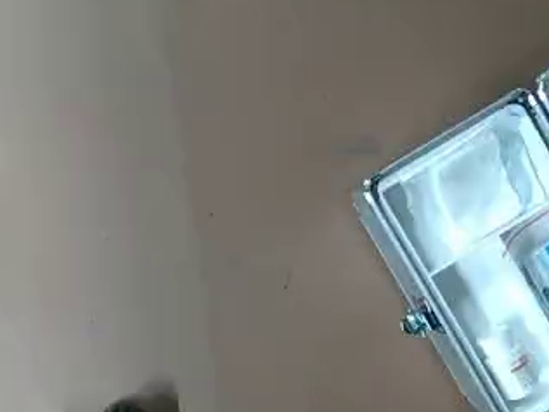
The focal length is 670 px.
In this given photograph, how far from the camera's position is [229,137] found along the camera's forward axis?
66.8cm

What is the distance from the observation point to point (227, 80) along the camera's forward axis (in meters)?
0.673

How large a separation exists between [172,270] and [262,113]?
17.7cm

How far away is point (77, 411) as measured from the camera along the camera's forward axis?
0.646 metres

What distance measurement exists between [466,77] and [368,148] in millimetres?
120

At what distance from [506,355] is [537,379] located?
34mm

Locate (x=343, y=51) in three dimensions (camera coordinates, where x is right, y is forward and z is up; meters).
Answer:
(0.068, 0.673, 0.149)

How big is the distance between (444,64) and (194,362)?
0.381 metres

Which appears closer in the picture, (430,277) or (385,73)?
(430,277)

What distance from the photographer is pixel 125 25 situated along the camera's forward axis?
2.230 feet

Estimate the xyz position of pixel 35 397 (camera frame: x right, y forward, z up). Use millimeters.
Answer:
(-234, 648, -187)

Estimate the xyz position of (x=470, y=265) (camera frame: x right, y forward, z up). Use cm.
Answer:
(16.5, 55.6, -5.0)

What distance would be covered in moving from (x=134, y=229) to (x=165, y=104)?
0.125m

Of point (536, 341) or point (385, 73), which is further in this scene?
point (385, 73)

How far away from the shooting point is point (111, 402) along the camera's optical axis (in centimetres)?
64.6

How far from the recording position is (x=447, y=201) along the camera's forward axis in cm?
55.4

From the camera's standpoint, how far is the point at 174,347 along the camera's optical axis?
65.0 cm

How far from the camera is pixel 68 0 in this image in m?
0.683

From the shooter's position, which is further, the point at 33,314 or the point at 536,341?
the point at 33,314

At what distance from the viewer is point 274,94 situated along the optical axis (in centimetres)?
67.0

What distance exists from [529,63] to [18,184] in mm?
513
